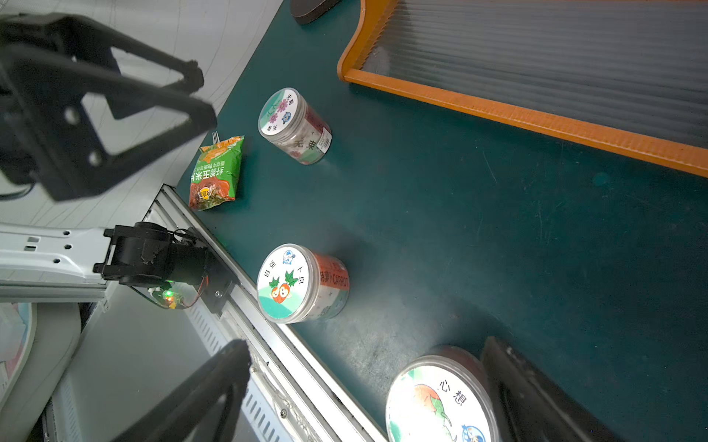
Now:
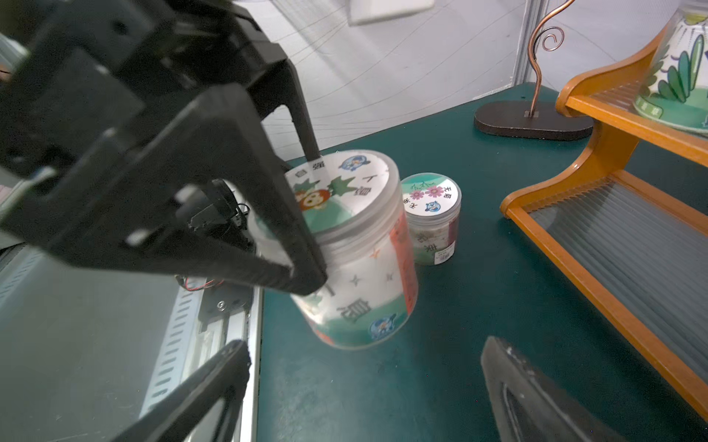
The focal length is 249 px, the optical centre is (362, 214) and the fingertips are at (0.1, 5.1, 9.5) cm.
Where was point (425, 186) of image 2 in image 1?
[275, 106]
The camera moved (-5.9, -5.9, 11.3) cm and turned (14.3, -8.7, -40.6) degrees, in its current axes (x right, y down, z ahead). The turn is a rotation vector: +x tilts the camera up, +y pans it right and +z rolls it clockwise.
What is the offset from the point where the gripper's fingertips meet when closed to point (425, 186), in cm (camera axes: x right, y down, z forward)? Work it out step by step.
In image 1: (275, 106)
Lens distortion: small, but non-square pixels can throw off triangulation
Depth by eye ≈ 32.5 cm
Right of the camera ≈ 8.2 cm
Down from the camera ≈ -3.5 cm
Offset = (right, down, depth) - fingertips = (8.2, -3.5, 32.5) - (0.1, 5.1, 9.5) = (8.1, -8.6, 23.0) cm
Between the fingers? no
